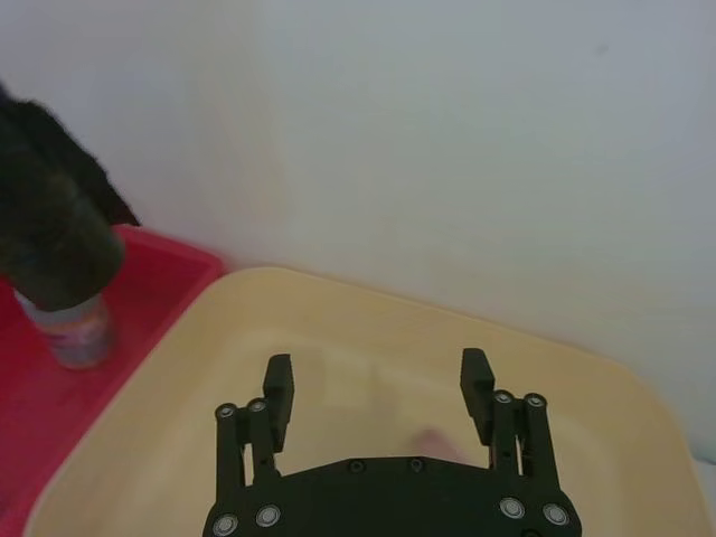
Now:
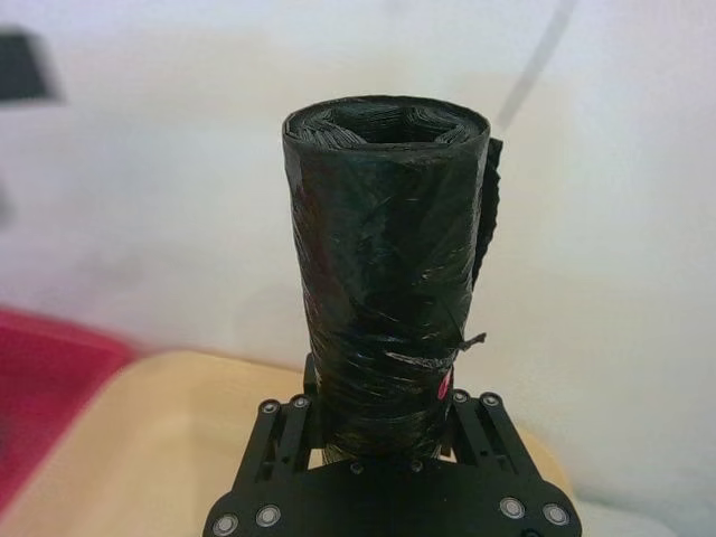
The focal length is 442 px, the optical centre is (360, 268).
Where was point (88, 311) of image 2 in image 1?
[188, 226]
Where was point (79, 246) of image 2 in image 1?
[181, 158]
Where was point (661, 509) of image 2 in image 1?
out of view
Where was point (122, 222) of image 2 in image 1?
[221, 130]
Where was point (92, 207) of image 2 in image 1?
[194, 115]
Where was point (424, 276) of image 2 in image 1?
moved
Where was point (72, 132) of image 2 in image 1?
[177, 33]
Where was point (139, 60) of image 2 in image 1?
out of view
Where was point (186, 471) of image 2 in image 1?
hidden
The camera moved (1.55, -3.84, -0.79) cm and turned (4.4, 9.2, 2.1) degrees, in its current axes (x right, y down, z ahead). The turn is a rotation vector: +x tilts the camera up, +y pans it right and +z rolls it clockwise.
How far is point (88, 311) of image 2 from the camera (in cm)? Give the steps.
In image 1: (188, 226)
Lens distortion: small
With the camera's turn undone = (188, 226) rotated by (-4.4, -9.2, -2.1) degrees = (100, 266)
Shift in y = 266 - 311 = -45 px
Pixels from centre = 266 - 268 = -2 px
Depth = (focal length · move down - pixels from centre · move ahead) / shift = (442 · (-3.84) - (-2) · (-0.79)) / (-45) = (-1697.28 - 1.58) / (-45) = -1698.86 / (-45) = 37.8 cm
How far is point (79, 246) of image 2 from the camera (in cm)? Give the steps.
In image 1: (181, 158)
Lens distortion: small
With the camera's turn undone = (181, 158) rotated by (-4.4, -9.2, -2.1) degrees = (92, 194)
Shift in y = 194 - 246 = -52 px
Pixels from centre = 194 - 268 = -74 px
Depth = (focal length · move down - pixels from centre · move ahead) / shift = (442 · (-3.84) - (-74) · (-0.79)) / (-52) = (-1697.28 - 58.46) / (-52) = -1755.74 / (-52) = 33.8 cm
